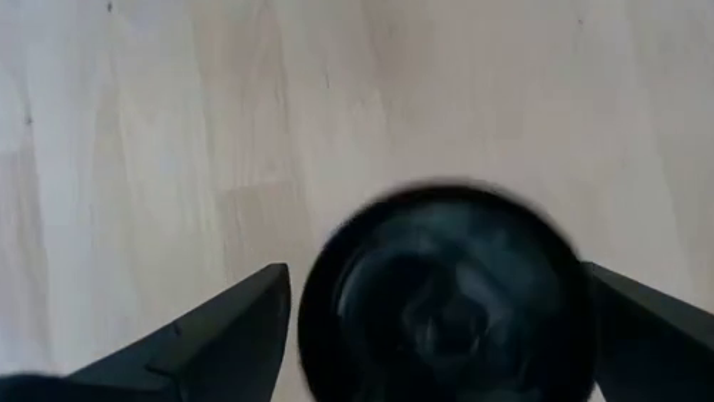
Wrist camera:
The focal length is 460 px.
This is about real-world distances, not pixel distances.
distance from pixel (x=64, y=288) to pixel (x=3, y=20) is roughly 152 millimeters
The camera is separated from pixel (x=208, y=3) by 257 millimeters.
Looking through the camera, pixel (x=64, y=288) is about 249 millimeters away.
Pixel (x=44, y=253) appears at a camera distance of 252 millimeters.
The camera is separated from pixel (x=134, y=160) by 252 millimeters.
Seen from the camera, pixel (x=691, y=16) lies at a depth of 235 millimeters.
